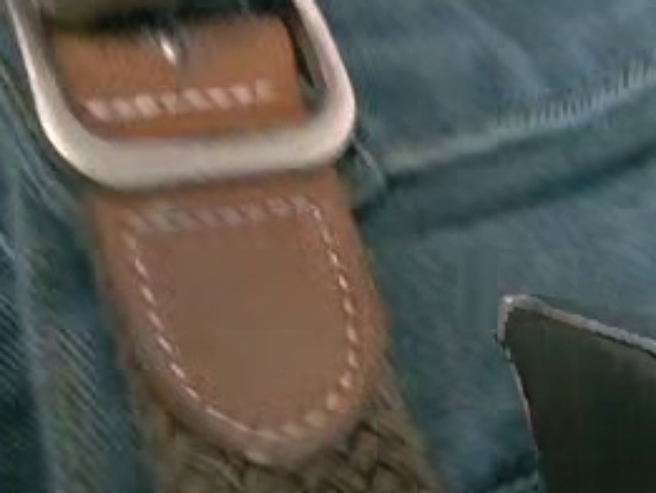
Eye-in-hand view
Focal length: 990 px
Which is the more distant of point (639,260) and point (46,275)?
1. point (639,260)
2. point (46,275)
Answer:
1
I'm trying to figure out if point (380,6) or point (343,217) is closer to the camera. Which?
1. point (380,6)
2. point (343,217)
Answer:
2
Please tell me the depth of point (405,428) as seen from the camera.
1. 111 millimetres
2. 174 millimetres
Answer:
1
